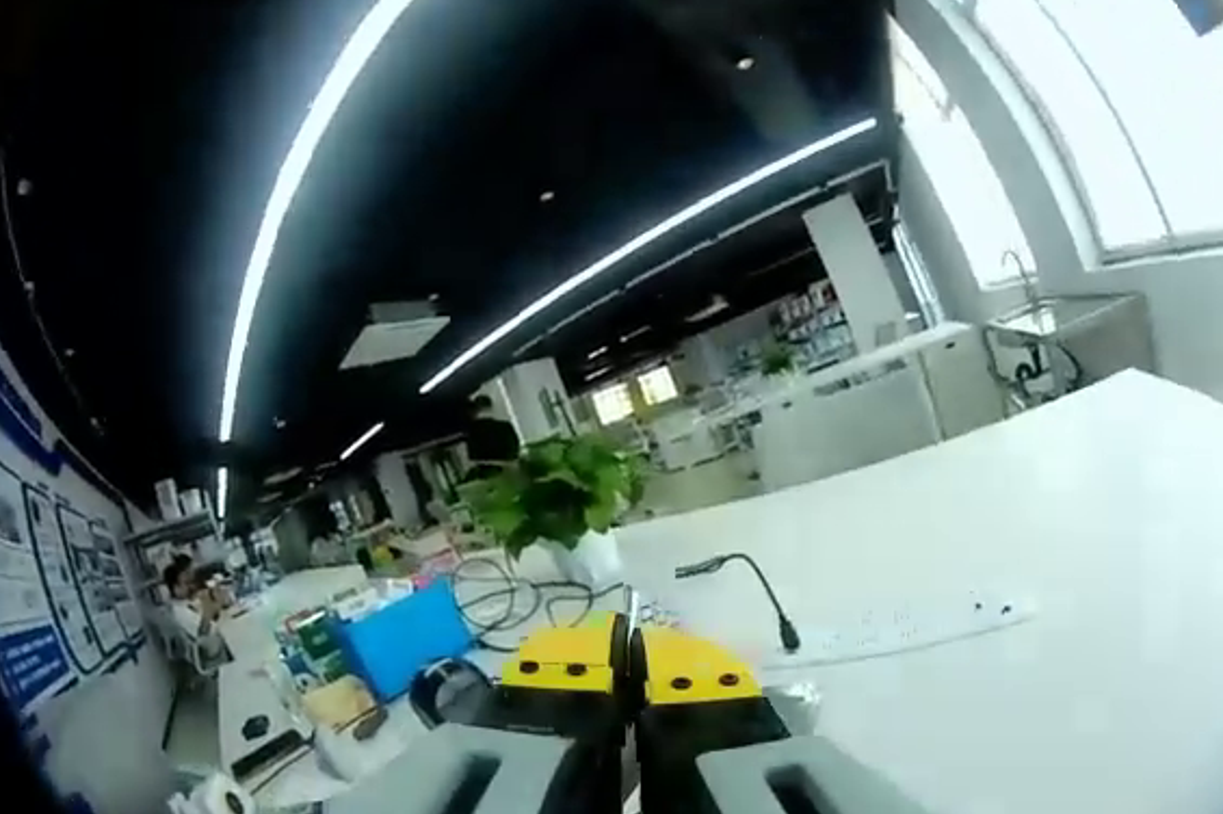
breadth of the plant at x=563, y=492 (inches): 7.6
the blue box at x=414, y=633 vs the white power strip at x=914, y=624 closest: white power strip
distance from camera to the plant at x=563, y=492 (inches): 32.7
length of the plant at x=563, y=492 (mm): 301
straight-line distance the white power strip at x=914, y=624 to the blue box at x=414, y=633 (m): 0.715
